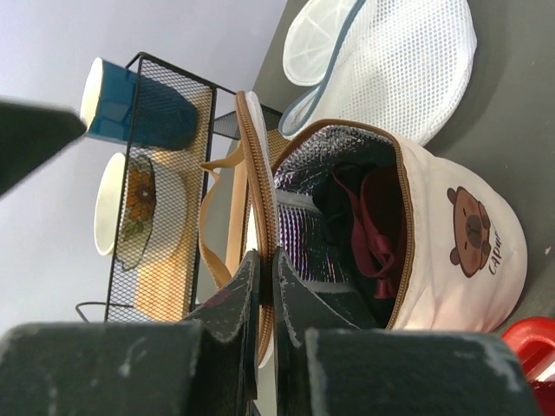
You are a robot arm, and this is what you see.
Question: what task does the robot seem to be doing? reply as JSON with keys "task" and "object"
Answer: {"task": "opening or closing the lid", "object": "zippered bag with a cartoon bear-like animal on it"}

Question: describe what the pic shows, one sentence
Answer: A gripper pinches the lid edge of an open cream-colored zippered bag with dark and red fabric inside, next to a black mesh rack holding cups, a white mesh item with blue-grey trim, and a red object on a grey surface.

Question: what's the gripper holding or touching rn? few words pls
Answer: the zippered edge of a bag's lid

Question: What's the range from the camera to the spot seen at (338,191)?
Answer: about 30.1 centimeters

